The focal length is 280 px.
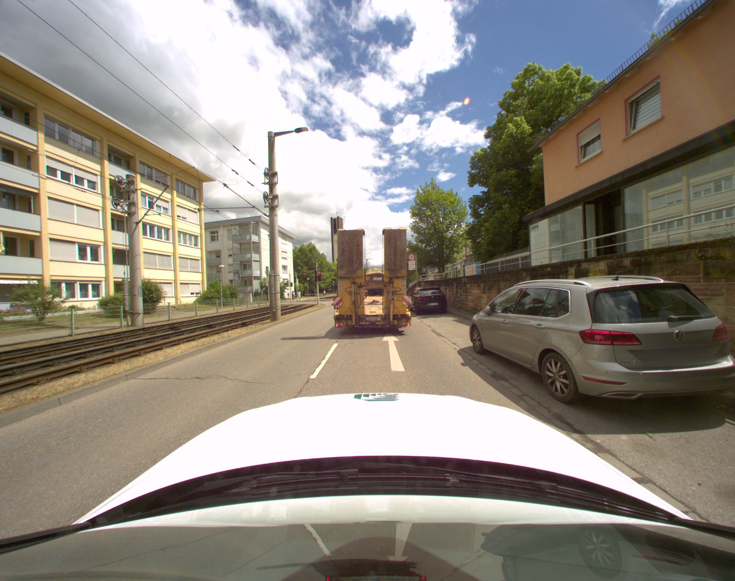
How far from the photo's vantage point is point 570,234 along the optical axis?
11096 millimetres

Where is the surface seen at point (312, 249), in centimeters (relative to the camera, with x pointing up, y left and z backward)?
(939, 1464, -6650)

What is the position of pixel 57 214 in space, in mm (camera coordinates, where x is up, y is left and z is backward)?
(4861, 20813, -18168)

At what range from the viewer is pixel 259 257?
151 ft

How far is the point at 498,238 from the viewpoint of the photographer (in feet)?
54.7

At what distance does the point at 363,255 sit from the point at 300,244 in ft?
208

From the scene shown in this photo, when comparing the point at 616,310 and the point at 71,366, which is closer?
the point at 616,310

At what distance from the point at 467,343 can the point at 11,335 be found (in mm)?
18264

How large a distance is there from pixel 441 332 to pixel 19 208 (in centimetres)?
2607

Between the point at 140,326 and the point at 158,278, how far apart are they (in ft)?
45.4

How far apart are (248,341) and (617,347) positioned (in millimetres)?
8369

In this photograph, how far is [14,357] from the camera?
24.2ft

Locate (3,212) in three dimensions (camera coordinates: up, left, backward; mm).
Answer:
(4264, 20735, -15461)

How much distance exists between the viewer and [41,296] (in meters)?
13.6

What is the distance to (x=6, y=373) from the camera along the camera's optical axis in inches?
239

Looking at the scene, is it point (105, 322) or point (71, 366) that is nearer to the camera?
point (71, 366)

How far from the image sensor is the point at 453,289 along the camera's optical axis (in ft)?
56.6

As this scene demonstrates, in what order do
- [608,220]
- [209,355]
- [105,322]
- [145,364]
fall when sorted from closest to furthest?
[145,364]
[209,355]
[608,220]
[105,322]

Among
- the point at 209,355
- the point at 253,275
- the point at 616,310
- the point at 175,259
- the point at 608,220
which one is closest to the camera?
the point at 616,310

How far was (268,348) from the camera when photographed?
7.37 m

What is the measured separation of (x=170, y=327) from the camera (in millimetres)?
12956

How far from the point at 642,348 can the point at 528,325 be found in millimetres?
1325

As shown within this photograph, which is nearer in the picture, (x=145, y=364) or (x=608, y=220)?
(x=145, y=364)
